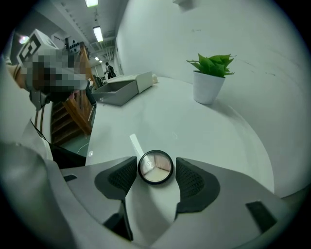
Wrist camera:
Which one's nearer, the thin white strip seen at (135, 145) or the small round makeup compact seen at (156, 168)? The small round makeup compact
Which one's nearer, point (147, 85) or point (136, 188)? Point (136, 188)
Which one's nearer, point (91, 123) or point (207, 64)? Point (207, 64)
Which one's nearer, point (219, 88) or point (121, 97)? Point (219, 88)
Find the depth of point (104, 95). 0.257 m
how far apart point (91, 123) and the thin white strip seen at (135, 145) 1.976 m
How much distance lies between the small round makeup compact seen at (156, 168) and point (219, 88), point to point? 0.265 m
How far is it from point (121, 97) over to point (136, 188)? 0.272 m
